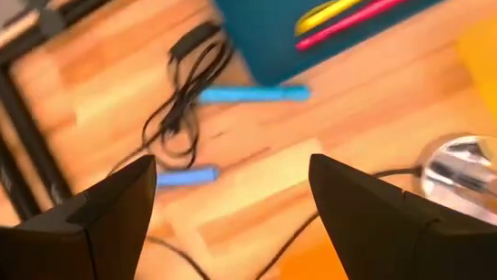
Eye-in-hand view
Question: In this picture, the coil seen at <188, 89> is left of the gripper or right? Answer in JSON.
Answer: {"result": "left"}

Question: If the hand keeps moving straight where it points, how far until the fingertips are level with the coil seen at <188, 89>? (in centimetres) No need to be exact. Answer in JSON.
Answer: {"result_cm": 23}

